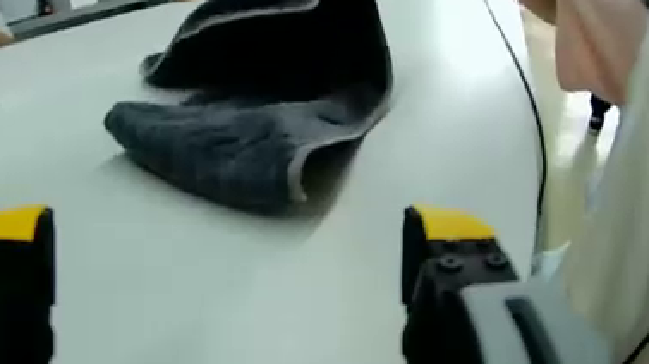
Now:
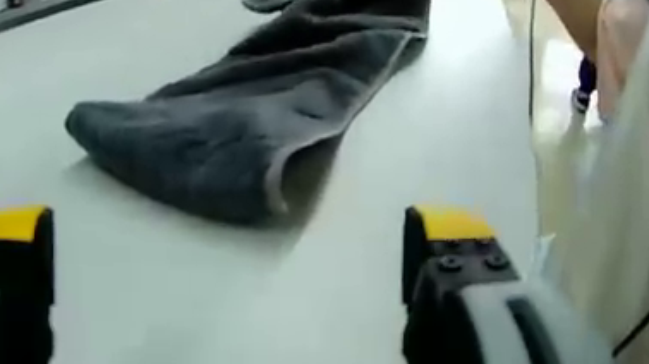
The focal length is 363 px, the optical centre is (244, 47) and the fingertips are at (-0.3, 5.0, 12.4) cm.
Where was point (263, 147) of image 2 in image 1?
[286, 145]
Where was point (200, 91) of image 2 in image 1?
[230, 96]
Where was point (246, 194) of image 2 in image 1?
[271, 186]
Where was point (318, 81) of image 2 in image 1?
[339, 89]
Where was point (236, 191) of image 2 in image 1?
[262, 183]
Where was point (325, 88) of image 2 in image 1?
[345, 96]
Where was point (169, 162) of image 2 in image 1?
[200, 157]
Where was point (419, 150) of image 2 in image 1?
[431, 152]
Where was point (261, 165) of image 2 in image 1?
[284, 160]
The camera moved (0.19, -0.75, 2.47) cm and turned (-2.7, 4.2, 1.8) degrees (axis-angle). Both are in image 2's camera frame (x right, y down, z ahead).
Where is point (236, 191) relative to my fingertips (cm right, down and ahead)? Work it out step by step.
Same point in image 1: (262, 183)
Lens distortion: small
With the camera's turn undone = (262, 183) rotated by (2.7, -4.2, -1.8) degrees = (239, 163)
Disparity in y = 163 - 191 = -28 px
Pixels from centre = 163 - 47 = 116 px
Depth = (focal length × move down - pixels from centre × move ahead) / disparity = (363 × (-0.75) - 116 × 2.47) / (-28) = (-272.25 - 286.52) / (-28) = -558.77 / (-28) = 20.0 cm
Right of the camera ≈ -0.5 cm
Down from the camera ≈ 8.4 cm
From the fingertips = (right, down, depth) - fingertips = (-0.5, 8.4, 20.0) - (-0.3, 5.0, 12.4) = (-0.2, 3.4, 7.6) cm
Is that point where the fingertips would close? no
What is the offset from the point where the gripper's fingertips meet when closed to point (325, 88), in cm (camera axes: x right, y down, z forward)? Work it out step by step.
Same point in image 1: (345, 96)
Lens distortion: too large to triangulate
Depth ≈ 32.1 cm
Right of the camera ≈ 7.3 cm
Down from the camera ≈ 3.7 cm
From the fingertips = (right, down, depth) - fingertips = (7.3, 3.7, 32.1) - (-0.3, 5.0, 12.4) = (7.6, -1.3, 19.7) cm
Is that point where the fingertips would close? no
